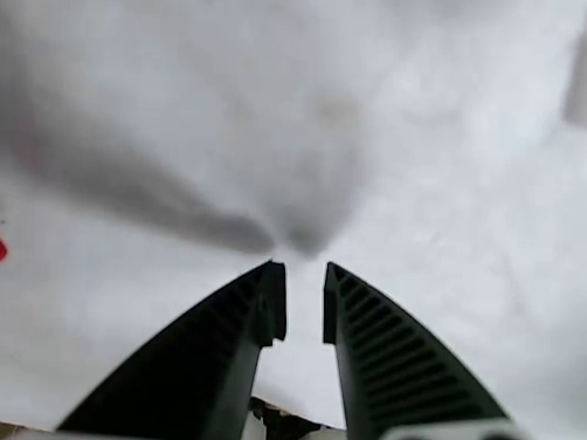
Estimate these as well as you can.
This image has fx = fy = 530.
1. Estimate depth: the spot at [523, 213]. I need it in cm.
Around 10.9 centimetres
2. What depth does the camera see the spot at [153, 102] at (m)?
Around 0.088 metres
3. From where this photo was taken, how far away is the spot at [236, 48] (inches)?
Around 3.1 inches
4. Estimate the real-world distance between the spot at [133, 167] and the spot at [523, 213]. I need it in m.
Around 0.079 metres
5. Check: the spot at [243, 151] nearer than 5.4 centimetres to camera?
No
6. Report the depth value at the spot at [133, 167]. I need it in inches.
Around 4.0 inches
